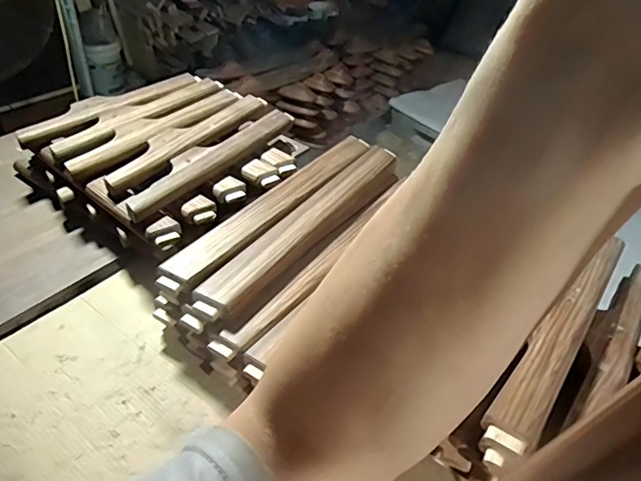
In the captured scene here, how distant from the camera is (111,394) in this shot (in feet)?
2.93

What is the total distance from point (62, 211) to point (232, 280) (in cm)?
60.8

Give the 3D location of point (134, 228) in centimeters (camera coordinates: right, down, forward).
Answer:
(-39.9, -2.5, 103.6)

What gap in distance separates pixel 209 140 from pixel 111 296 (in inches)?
18.55

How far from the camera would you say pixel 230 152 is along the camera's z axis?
1.22 m

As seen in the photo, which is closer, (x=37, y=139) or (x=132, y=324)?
(x=132, y=324)

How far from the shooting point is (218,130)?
132.1cm

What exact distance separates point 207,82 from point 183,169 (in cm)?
51.9

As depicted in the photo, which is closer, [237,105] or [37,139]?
[37,139]

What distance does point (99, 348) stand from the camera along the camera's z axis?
967mm

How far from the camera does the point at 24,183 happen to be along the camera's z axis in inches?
54.48

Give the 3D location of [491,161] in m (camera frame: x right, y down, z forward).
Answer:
(0.050, -0.023, 0.142)

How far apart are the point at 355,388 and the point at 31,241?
1.25 metres

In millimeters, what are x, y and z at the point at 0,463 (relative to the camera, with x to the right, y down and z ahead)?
(-528, 368, 798)

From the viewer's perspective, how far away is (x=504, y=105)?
0.14 metres

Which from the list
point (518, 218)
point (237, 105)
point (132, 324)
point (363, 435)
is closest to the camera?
point (518, 218)

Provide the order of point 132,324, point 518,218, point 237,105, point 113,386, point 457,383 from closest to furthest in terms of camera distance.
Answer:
point 518,218 < point 457,383 < point 113,386 < point 132,324 < point 237,105

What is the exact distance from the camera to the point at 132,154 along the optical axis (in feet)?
3.93

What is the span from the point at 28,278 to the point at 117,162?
1.095 feet

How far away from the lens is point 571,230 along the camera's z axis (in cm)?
14.3

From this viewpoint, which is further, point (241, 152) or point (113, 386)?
point (241, 152)

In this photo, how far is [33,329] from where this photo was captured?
998 mm

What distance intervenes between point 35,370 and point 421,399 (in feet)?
3.12
